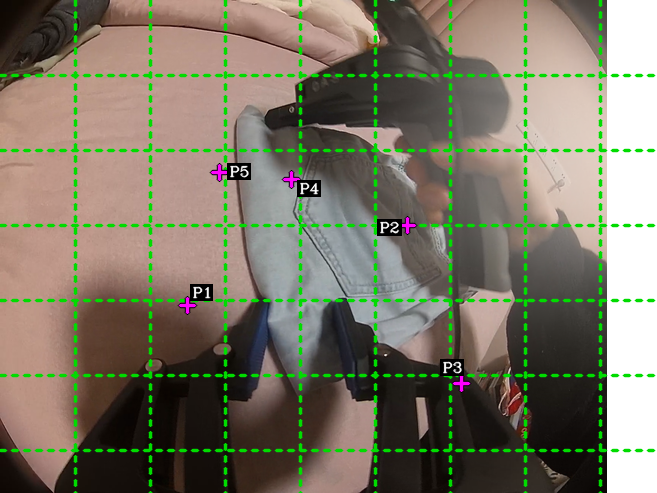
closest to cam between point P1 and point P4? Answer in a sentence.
Between point P1 and point P4, the one closer to the camera is point P1.
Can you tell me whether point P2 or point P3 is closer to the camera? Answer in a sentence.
Comparing point P2 with point P3, the nearer to the camera is point P3.
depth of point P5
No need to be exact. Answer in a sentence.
The range from the camera to point P5 is 135 mm.
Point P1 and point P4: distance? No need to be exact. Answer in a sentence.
The real-world distance between point P1 and point P4 is approximately 94 mm.
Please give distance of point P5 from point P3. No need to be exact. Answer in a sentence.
The segment joining point P5 and point P3 has a length of 163 mm.
